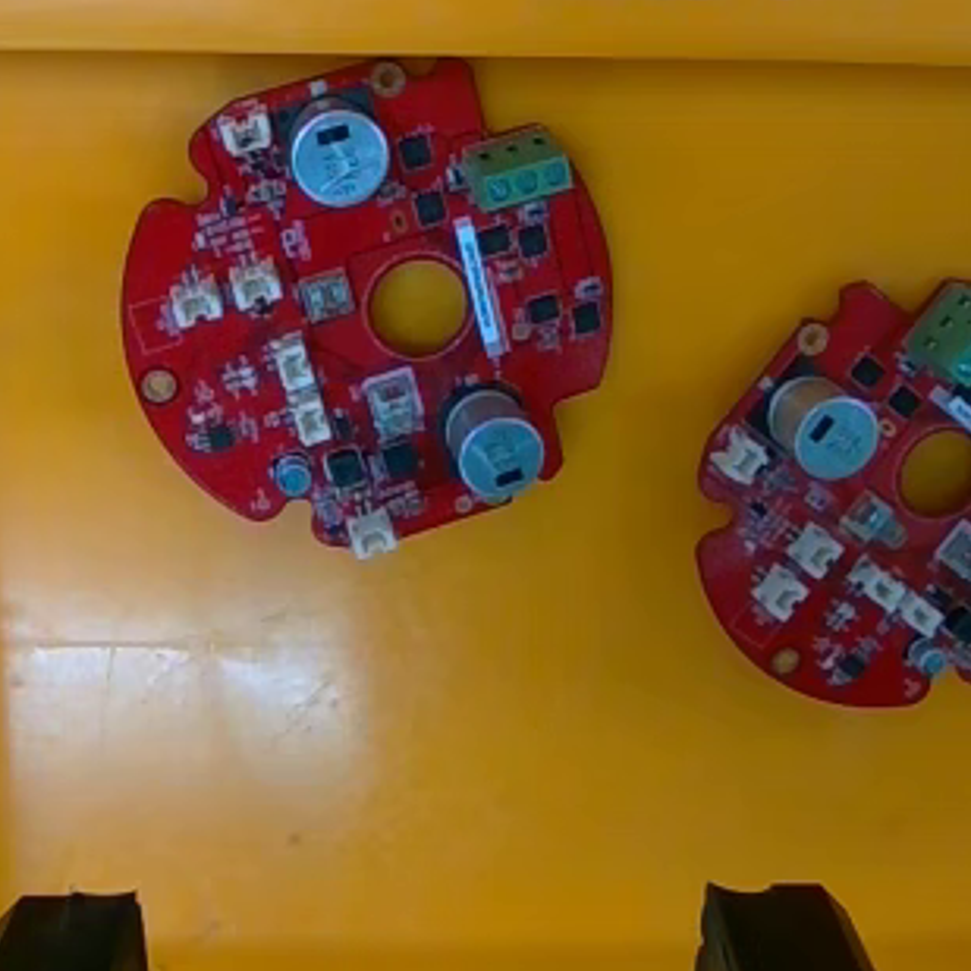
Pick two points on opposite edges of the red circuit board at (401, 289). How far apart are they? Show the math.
Physical size ≈ 8.9 cm
Endpoints: (139, 389), (595, 217)
Apparent size = sqrt((595 - 139)^2 + (389 - 217)^2) = 487 px
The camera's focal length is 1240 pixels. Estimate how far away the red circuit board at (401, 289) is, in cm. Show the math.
Distance from the camera = focal length * physical size / apparent size = 1240 * 8.9 / 487 = 22.7 cm
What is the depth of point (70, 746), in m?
0.277
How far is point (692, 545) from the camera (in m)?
0.261
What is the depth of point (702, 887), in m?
0.299
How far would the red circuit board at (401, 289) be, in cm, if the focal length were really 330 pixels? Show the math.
Distance from the camera = focal length * physical size / apparent size = 330 * 8.9 / 487 = 6.0 cm
